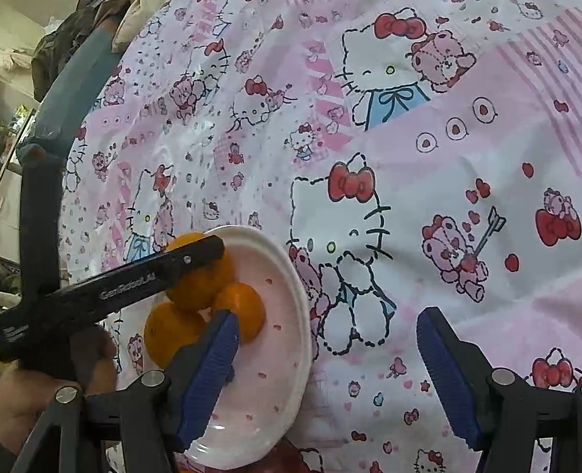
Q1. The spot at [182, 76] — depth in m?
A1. 0.414 meters.

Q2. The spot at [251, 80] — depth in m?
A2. 0.312 meters.

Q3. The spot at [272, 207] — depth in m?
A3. 0.266 meters.

